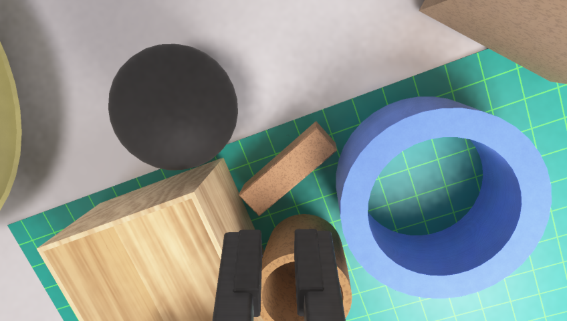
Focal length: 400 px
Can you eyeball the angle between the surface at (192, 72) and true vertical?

40 deg

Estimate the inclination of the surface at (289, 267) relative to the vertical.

90 deg

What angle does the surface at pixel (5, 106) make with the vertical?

63 deg

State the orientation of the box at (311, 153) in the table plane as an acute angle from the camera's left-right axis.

43 deg

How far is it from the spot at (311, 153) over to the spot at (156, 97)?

9.1 centimeters

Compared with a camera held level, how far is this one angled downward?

74 deg

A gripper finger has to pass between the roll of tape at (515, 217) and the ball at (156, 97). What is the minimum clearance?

6.4 centimeters

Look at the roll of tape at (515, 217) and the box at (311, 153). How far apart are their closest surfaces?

0.6 centimeters

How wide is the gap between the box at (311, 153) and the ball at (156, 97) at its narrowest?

2.8 centimeters

